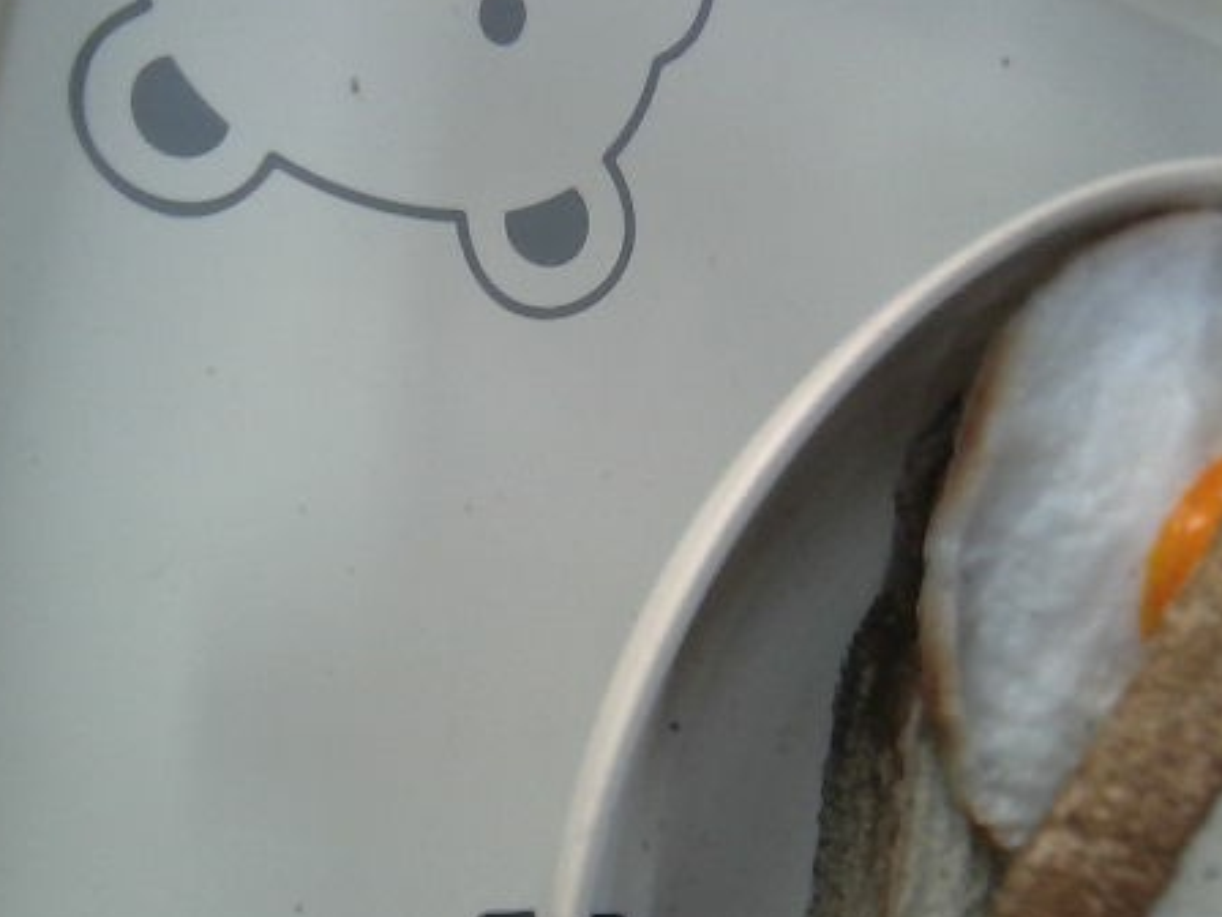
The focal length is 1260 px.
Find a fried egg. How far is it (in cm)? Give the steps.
Position in the image: (1125, 402)
Edge pixels: (946, 756), (1216, 214)
Apparent size = √((1216 - 946)² + (756 - 214)²) = 606 px
Actual size ≈ 8.9 cm
Distance from the camera = focal length · actual size / apparent size = 1260 · 8.9 / 606 = 18.5 cm
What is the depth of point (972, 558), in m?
0.194
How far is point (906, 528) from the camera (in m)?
0.201
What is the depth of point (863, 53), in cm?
25.6
